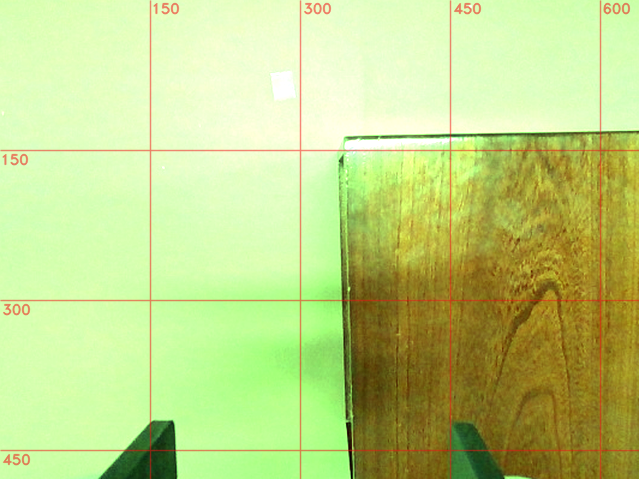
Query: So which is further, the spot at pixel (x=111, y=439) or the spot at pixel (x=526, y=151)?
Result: The spot at pixel (x=111, y=439).
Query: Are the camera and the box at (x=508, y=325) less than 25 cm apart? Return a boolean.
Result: False
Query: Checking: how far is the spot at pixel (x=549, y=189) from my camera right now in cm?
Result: Approx. 33.9 cm.
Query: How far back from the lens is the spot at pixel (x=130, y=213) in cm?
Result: Approx. 55.0 cm.
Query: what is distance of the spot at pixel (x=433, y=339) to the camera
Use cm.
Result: Approx. 35.4 cm.
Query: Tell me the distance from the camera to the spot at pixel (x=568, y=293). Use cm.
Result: Approx. 34.9 cm.
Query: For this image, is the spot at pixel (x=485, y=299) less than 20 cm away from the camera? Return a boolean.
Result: False
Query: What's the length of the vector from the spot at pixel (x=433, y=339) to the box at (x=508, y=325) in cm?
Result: Approx. 6.0 cm.
